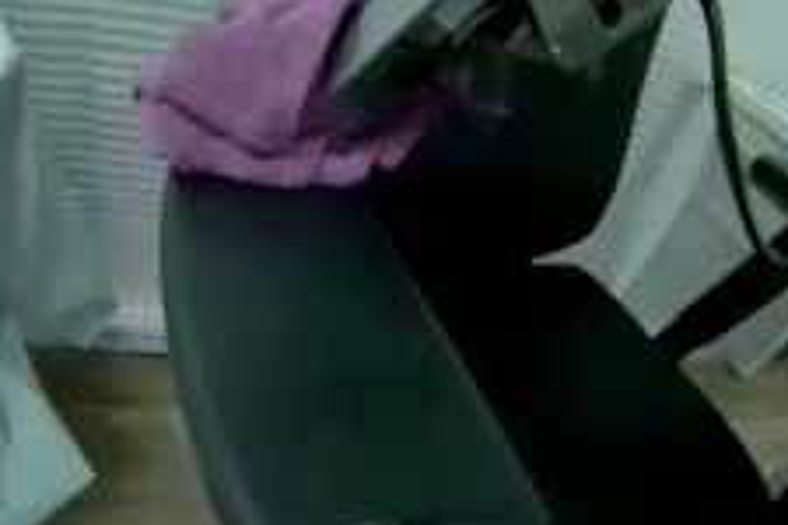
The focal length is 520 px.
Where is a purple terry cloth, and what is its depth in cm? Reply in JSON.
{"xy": [236, 99], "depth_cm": 19.7}
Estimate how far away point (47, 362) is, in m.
1.014
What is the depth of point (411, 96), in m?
0.203
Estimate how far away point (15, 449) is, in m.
0.227
